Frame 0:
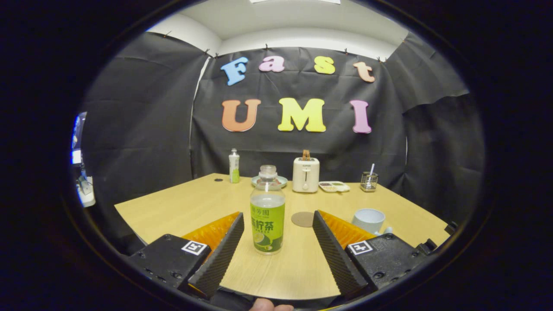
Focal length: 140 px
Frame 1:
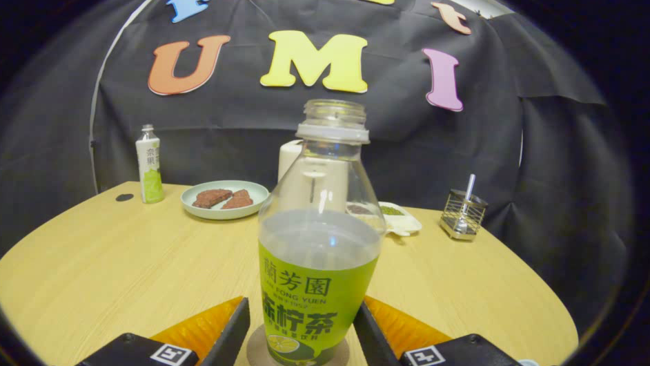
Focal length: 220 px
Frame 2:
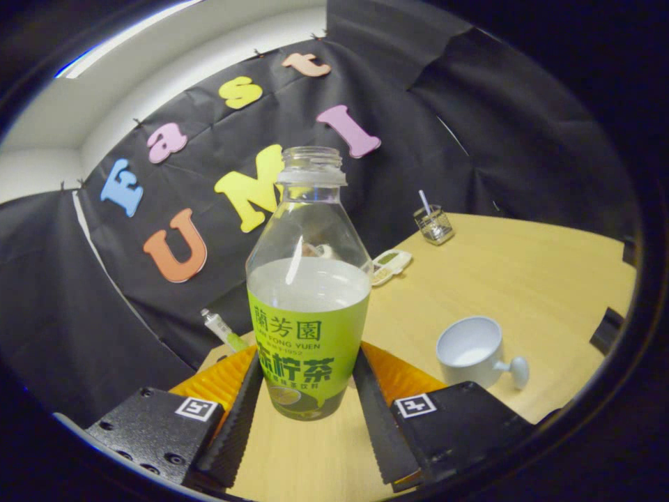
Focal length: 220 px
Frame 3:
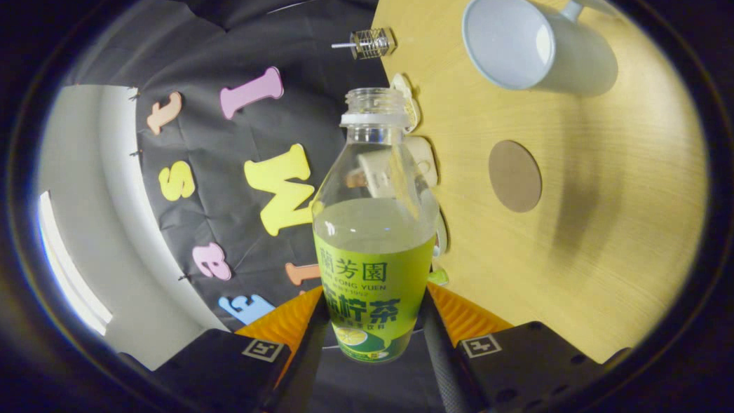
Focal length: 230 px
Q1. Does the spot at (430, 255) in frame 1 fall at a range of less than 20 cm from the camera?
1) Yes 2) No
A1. 2

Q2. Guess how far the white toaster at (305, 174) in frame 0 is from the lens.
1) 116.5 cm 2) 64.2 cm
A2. 2

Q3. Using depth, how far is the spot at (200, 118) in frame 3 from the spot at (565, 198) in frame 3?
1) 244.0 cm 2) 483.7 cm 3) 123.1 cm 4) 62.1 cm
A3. 3

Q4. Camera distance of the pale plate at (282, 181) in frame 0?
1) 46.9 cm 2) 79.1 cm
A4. 2

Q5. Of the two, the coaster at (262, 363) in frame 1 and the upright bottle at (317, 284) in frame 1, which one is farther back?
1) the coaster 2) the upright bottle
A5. 1

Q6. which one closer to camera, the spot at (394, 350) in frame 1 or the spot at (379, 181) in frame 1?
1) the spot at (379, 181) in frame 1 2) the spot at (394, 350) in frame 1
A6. 2

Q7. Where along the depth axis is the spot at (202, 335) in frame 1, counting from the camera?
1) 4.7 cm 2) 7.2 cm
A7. 2

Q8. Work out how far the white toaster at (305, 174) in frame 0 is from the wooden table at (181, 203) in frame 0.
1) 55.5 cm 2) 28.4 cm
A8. 1

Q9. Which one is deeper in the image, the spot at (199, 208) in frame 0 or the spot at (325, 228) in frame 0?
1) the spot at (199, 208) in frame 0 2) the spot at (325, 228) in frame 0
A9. 1

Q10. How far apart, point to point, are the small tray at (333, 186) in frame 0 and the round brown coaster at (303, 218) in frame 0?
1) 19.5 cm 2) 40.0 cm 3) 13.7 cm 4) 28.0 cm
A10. 2

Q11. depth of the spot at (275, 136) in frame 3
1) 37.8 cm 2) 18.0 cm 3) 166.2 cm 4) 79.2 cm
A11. 4

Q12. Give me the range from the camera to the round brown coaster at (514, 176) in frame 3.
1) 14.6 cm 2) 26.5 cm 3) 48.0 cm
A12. 2

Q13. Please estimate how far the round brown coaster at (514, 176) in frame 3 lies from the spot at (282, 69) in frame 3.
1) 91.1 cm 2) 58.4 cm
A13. 1

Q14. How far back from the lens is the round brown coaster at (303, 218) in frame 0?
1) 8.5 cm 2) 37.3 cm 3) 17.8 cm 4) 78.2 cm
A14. 2

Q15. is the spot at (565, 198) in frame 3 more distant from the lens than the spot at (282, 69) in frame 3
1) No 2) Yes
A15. 1

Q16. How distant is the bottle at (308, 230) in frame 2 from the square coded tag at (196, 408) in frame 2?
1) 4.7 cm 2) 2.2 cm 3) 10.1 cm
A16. 3

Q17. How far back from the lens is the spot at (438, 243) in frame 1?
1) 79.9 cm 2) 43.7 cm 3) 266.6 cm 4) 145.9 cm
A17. 2

